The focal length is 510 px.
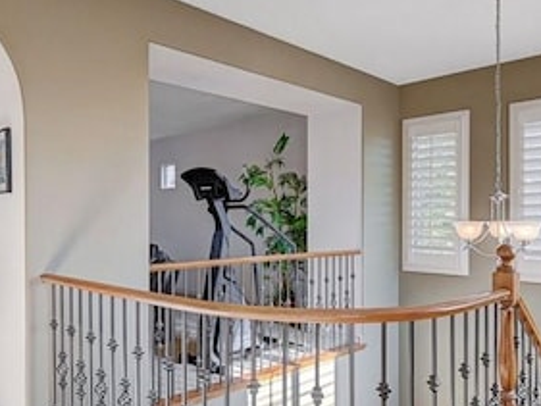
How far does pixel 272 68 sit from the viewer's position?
13.8 ft

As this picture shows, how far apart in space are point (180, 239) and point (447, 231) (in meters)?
4.84

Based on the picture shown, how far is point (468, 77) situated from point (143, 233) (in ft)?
11.7

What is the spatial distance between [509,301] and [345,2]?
2236mm

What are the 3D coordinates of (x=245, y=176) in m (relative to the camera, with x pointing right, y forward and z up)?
(-0.33, 6.74, 0.34)

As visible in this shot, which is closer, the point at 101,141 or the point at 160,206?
the point at 101,141

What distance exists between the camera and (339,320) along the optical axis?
68.7 inches

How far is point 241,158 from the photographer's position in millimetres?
7593

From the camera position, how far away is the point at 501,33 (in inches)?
159

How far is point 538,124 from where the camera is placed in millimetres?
4549

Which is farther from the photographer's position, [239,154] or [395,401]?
[239,154]

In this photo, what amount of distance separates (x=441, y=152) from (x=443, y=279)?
130cm

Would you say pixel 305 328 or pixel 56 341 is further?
pixel 305 328

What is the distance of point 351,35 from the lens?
13.5 ft

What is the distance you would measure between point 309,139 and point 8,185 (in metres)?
3.46

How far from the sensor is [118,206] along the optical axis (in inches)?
124

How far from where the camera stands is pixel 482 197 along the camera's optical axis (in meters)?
4.90

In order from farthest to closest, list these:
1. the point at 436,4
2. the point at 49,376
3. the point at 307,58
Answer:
the point at 307,58, the point at 436,4, the point at 49,376

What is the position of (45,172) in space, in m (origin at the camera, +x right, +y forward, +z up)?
(-1.24, 2.83, 0.16)

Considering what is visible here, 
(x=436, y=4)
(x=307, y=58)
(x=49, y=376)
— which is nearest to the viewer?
(x=49, y=376)

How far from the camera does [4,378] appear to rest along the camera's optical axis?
9.55ft

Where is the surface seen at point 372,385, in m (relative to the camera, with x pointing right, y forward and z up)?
(1.06, 5.20, -1.90)

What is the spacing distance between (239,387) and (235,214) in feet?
13.3
